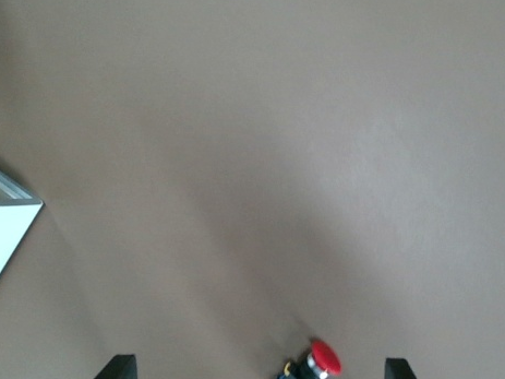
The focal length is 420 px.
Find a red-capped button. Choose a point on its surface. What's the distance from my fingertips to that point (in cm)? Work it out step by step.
Where the fingertips would meet: pixel (265, 368), depth: about 16.4 cm
Red-capped button: pixel (325, 355), depth: about 42.0 cm
Forward = object depth - fingertip depth = 42.0 - 16.4 = 25.6 cm
Right of the fingertips: about 4.3 cm
Down from the fingertips: about 8.0 cm
Straight-line distance = sqrt(forward^2 + right^2 + down^2) = sqrt(25.6^2 + 4.3^2 + 8.0^2) = 27.2 cm
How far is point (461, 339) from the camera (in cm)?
42.3
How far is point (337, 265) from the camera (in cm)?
43.3
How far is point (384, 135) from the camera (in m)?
0.421
